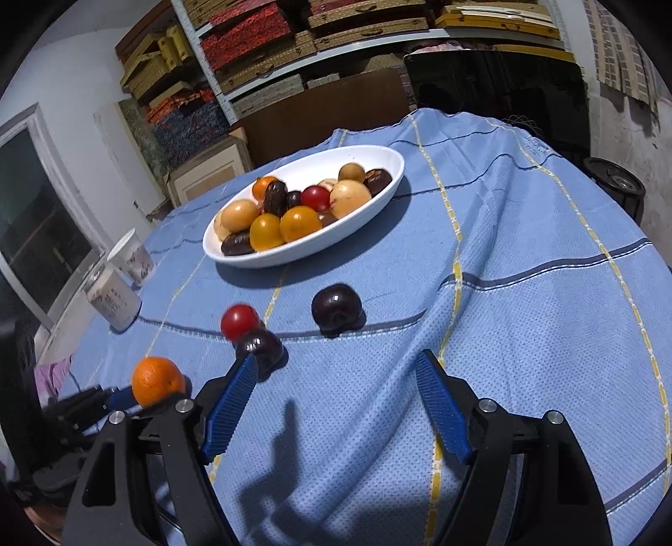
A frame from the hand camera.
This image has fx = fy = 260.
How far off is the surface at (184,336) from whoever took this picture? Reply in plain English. About 22.3cm from the camera.
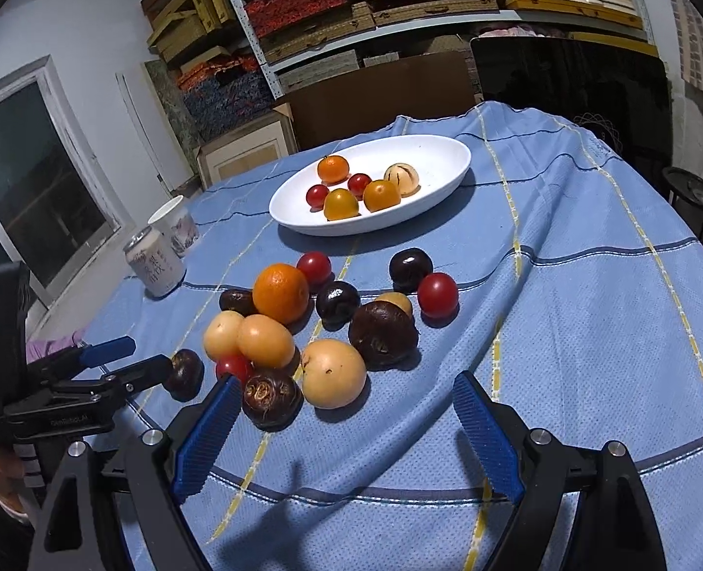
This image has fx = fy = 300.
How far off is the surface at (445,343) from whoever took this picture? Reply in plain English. About 17.9cm from the camera.
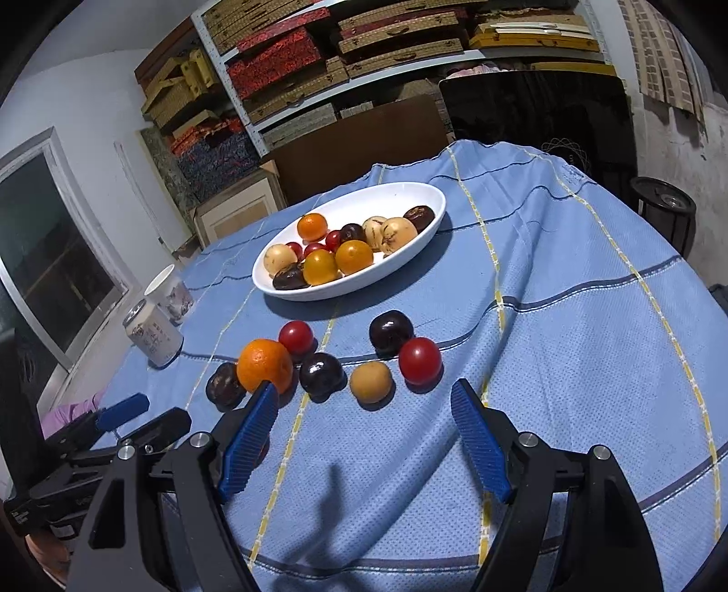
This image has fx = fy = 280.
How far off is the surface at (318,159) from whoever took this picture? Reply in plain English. About 118.6cm from the camera.
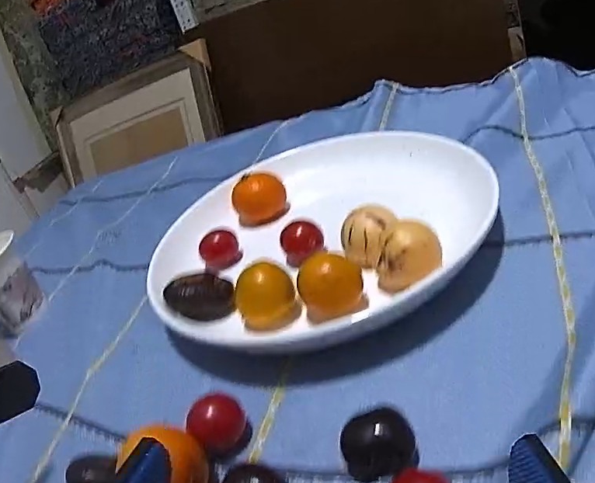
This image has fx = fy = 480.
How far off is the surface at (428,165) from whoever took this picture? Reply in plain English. About 37.6cm from the camera.
